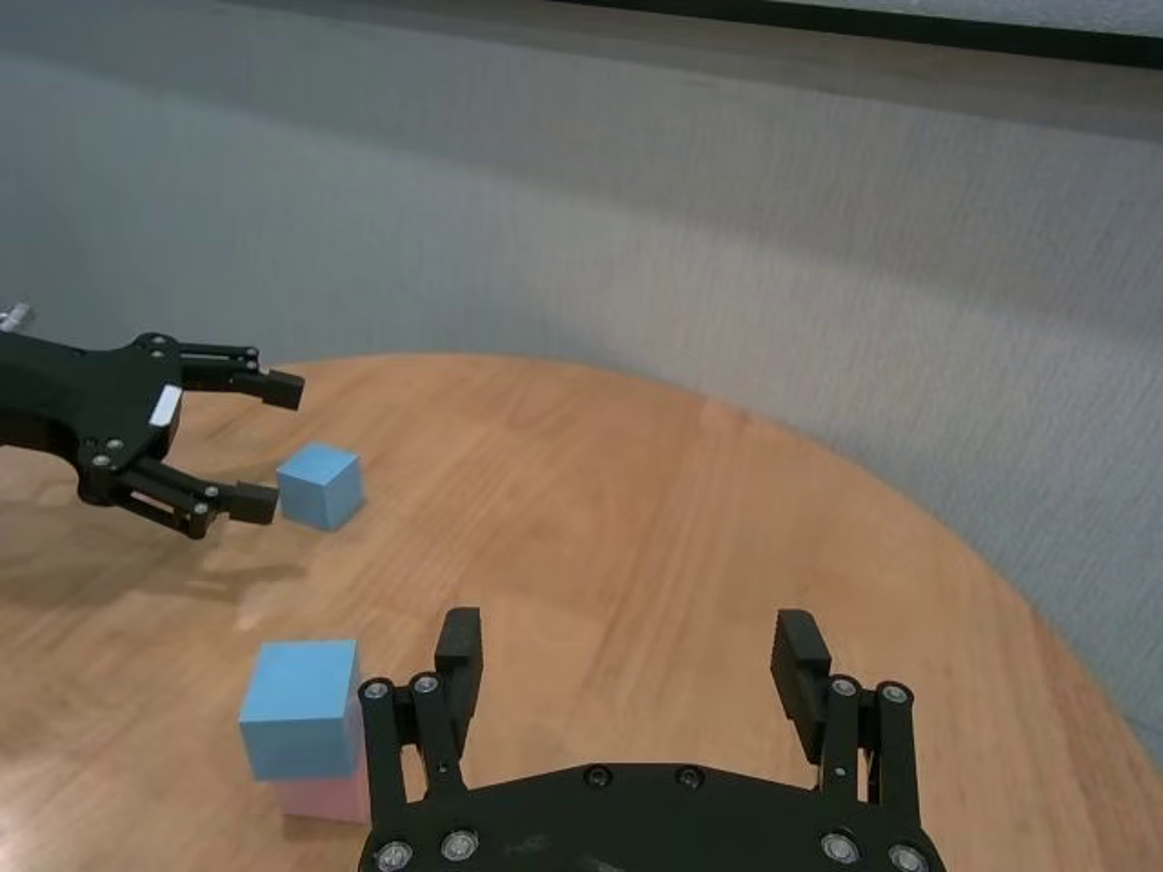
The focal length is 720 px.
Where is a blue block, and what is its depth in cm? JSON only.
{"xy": [300, 725], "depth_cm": 20.9}
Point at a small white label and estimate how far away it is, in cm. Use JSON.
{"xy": [171, 395], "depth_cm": 32.0}
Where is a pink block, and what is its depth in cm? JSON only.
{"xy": [309, 798], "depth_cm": 23.5}
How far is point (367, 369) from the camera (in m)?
0.517
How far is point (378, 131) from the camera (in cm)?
59.4
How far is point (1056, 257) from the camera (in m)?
0.370
